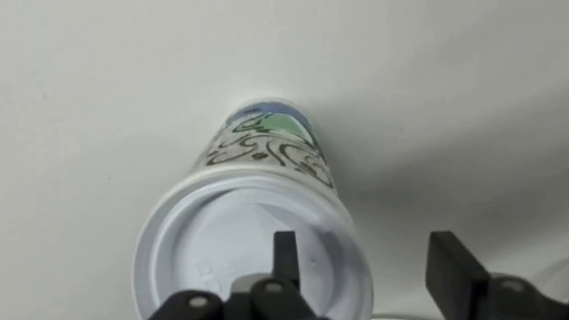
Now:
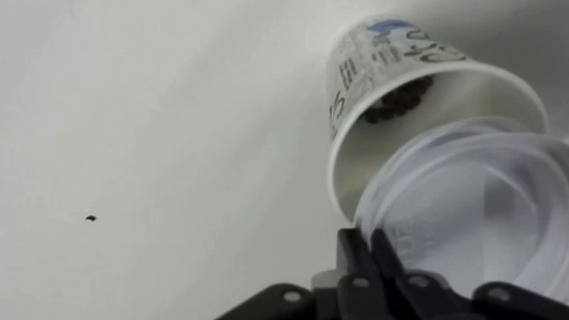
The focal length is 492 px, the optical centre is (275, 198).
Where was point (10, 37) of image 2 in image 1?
out of view
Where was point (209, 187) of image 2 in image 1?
[73, 200]
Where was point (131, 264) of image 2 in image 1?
out of view
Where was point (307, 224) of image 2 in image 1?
hidden
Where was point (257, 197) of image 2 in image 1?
[119, 224]
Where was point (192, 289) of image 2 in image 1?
[32, 297]
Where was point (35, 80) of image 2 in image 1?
out of view
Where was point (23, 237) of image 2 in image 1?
out of view
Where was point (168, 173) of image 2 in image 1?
[34, 173]
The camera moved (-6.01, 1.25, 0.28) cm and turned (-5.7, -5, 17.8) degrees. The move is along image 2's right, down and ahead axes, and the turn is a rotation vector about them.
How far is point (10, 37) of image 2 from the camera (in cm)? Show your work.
In image 1: out of view, so can't triangulate
Estimated depth ~ 27.0 cm
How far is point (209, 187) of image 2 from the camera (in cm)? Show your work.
In image 1: (73, 200)
Lens distortion: small
Corrected for the turn = (73, 200) rotated by (5.7, 5, -17.8) degrees = (124, 206)
Shift in x = 124 - 209 = -85 px
Pixels from centre = 124 - 275 = -151 px
Depth = (focal length * move right - pixels from centre * move ahead) / shift = (492 * (-6.01) - (-151) * 0.28) / (-85) = (-2956.92 - (-42.28)) / (-85) = -2914.64 / (-85) = 34.3 cm
